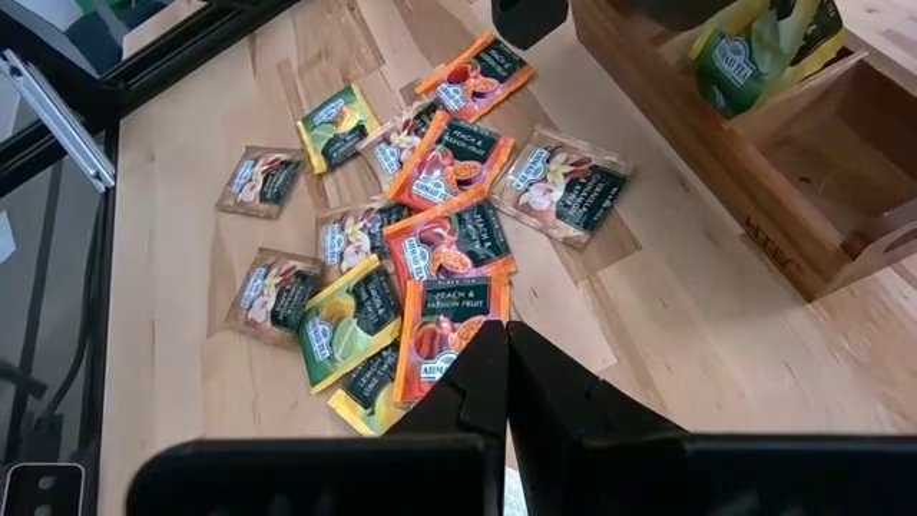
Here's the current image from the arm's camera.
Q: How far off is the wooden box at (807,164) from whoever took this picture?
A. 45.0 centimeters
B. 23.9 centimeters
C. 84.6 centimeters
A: B
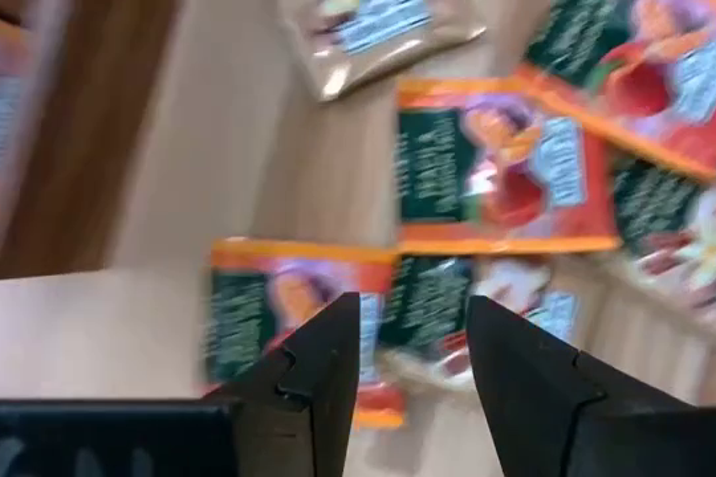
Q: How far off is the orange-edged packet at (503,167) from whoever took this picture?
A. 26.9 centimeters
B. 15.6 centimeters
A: B
